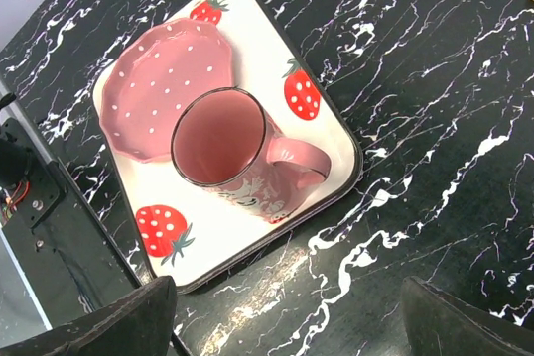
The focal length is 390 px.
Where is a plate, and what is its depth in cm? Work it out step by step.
Location: (181, 59)
Opposite edges: (111, 147), (214, 26)
Apparent size = √((214 − 111)² + (147 − 26)²) = 159 px
Actual size ≈ 19.7 cm
Distance = focal length × actual size / apparent size = 390 × 19.7 / 159 = 48.3 cm
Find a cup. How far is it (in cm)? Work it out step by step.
Location: (231, 151)
Opposite edges: (184, 110), (301, 202)
Apparent size = √((301 − 184)² + (202 − 110)²) = 149 px
Actual size ≈ 13.7 cm
Distance = focal length × actual size / apparent size = 390 × 13.7 / 149 = 35.9 cm
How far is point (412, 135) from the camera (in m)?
0.382
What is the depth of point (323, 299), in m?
0.374
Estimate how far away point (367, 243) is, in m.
0.372
